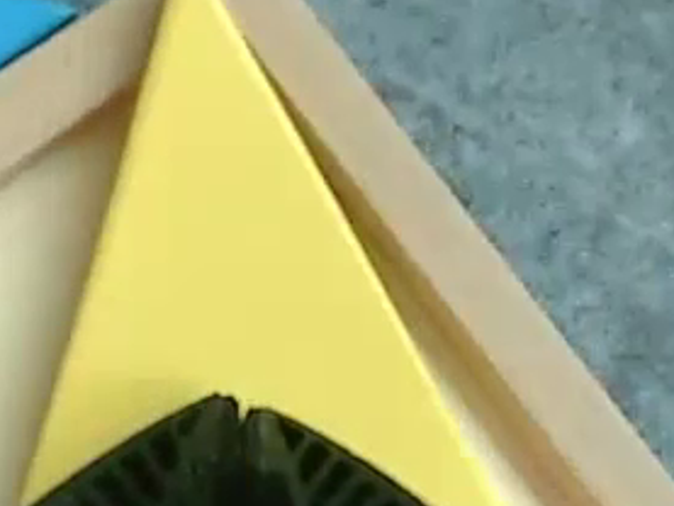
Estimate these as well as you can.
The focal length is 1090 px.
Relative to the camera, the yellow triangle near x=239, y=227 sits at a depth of 12.4 cm.
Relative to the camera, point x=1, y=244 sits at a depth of 12.8 cm.
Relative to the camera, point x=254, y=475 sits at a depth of 11.2 cm.
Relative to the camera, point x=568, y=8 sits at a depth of 15.4 cm.
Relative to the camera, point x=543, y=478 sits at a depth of 14.0 cm.
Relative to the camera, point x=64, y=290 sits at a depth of 13.0 cm.
